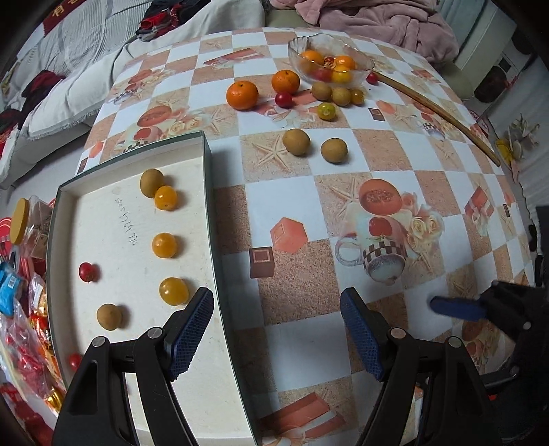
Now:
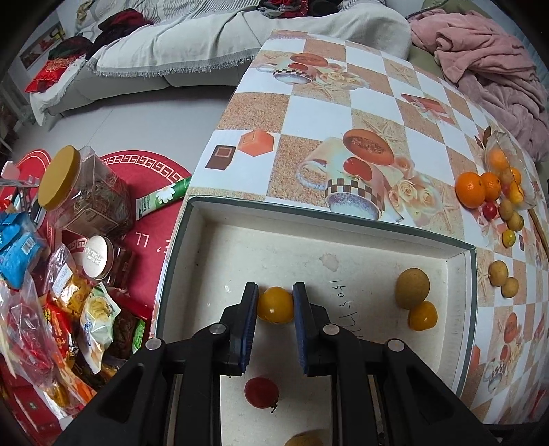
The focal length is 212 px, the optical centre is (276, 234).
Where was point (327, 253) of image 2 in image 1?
[115, 187]
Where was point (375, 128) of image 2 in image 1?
[163, 102]
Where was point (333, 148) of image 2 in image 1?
[131, 130]
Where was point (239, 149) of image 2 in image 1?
[89, 157]
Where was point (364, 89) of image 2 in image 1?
[170, 77]
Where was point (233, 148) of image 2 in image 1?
[87, 158]
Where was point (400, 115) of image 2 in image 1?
[190, 80]
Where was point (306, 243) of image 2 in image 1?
[107, 186]
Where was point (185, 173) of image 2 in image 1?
hidden
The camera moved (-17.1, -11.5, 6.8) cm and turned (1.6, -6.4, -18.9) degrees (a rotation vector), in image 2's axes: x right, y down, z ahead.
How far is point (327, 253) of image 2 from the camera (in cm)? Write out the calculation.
In image 1: (115, 187)
Lens distortion: too large to triangulate
Depth by eye ≈ 14.0 cm
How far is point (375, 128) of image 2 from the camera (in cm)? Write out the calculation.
In image 1: (163, 102)
Lens distortion: too large to triangulate
Depth by eye ≈ 18.3 cm
